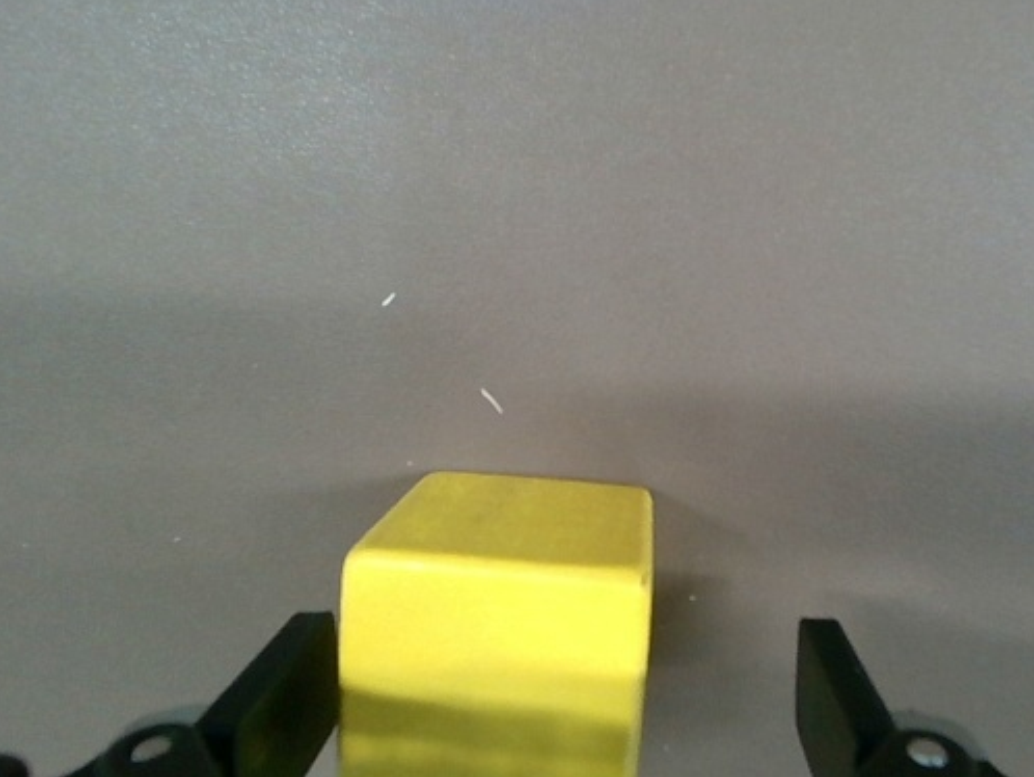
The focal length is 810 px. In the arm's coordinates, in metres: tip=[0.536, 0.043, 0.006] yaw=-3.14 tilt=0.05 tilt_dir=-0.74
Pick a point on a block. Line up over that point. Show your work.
Block: at (501, 645)
Going straight down, the gripper lands at: (575, 640)
Gap right in the picture ≈ -0.008 m
Gap up in the picture ≈ 0.016 m
Picture right, in the arm's axes = (cos(yaw), sin(yaw)) = (cos(-3.14), sin(-3.14)) = (-1.000, -0.002)
Picture up, in the arm's axes = (-sin(yaw), cos(yaw)) = (0.002, -1.000)
Move = gap right × picture right + gap up × picture up = -0.008 × (-1.000, -0.002) + 0.016 × (0.002, -1.000) = (0.008, -0.016) m
Goal = tip + move = (0.536, 0.043) + (0.008, -0.016) = (0.544, 0.027) m
Length of the move = √(0.008² + (-0.016)²) = 0.018 m
Lined up to begin with (within 0.02 m)? 0.018 < 0.02, so yes
